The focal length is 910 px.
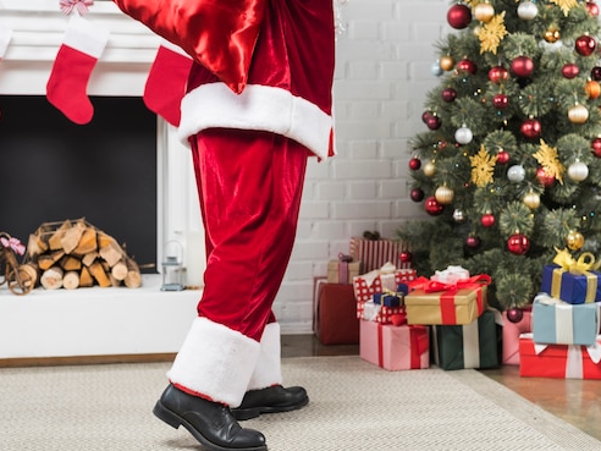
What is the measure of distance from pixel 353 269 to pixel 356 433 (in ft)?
4.47

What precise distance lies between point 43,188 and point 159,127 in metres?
0.52

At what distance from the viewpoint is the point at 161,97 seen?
3.29 metres

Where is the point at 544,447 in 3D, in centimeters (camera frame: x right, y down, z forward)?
(58, 53, 214)

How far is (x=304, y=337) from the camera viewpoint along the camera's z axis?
3.78 meters

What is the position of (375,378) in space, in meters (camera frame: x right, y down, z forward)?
(0.24, 0.50, 2.94)

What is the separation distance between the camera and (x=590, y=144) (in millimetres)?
3191

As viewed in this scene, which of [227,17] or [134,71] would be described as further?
[134,71]

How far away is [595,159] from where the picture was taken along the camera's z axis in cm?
319

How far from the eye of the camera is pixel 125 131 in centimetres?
367

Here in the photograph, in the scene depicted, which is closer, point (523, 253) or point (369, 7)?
point (523, 253)

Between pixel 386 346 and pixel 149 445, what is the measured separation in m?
1.11

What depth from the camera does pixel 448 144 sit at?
3427 millimetres

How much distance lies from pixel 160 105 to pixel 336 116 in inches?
35.0

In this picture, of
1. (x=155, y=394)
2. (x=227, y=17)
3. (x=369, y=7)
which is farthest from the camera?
(x=369, y=7)

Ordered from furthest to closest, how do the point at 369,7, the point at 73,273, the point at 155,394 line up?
the point at 369,7, the point at 73,273, the point at 155,394

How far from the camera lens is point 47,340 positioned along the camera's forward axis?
3125 mm

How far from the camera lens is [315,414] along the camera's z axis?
2480 millimetres

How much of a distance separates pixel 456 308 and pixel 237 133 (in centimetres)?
112

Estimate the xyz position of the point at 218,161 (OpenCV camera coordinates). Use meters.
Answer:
(-0.20, -0.15, 2.15)

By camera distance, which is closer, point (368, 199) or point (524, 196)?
point (524, 196)

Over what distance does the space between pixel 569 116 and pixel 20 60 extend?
1956 mm

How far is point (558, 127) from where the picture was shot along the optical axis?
10.7ft
